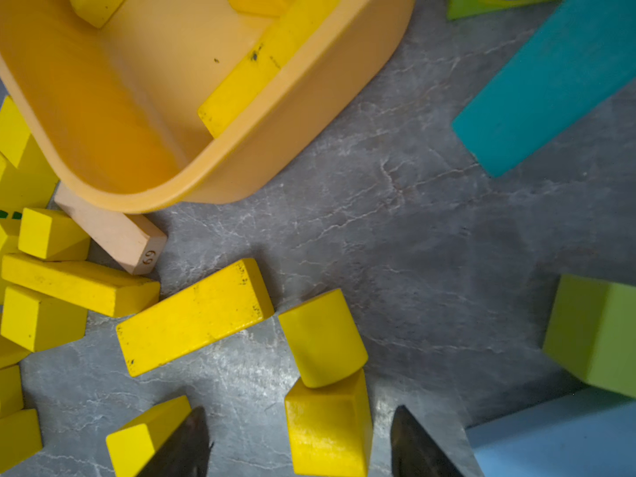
Question: Nudge the long yellow bar a little rightward in the picture: are the short yellow cylinder at (322, 339) and the long yellow bar then closer together or further apart?
Answer: closer together

Question: If I add a logo on one half, which half makes it overlap the long yellow bar, right or left?
Answer: left

